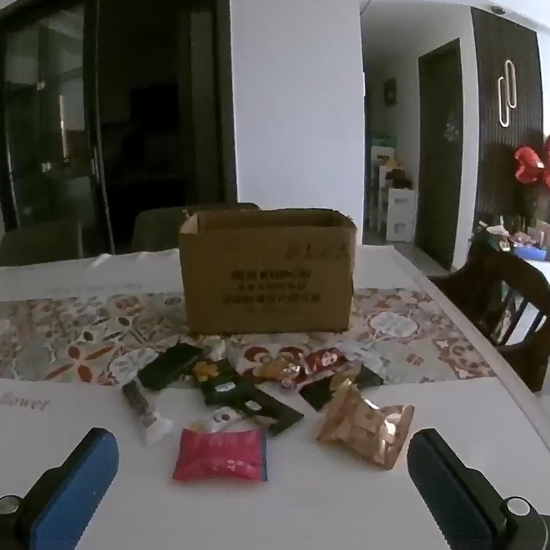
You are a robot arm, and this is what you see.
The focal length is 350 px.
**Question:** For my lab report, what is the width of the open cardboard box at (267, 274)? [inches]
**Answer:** That'd be about 9.0 inches.

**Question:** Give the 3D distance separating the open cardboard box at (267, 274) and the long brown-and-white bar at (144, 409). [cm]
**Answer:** About 22.8 centimeters, straight-line.

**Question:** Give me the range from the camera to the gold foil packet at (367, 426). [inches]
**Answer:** I'd estimate 11.5 inches.

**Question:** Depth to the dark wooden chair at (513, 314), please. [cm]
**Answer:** It's roughly 62.0 centimeters from the lens.

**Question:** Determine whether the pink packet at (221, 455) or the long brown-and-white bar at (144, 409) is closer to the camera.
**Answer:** The pink packet is closer to the camera.

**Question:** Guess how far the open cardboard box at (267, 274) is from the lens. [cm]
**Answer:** It's about 45.4 centimeters away.

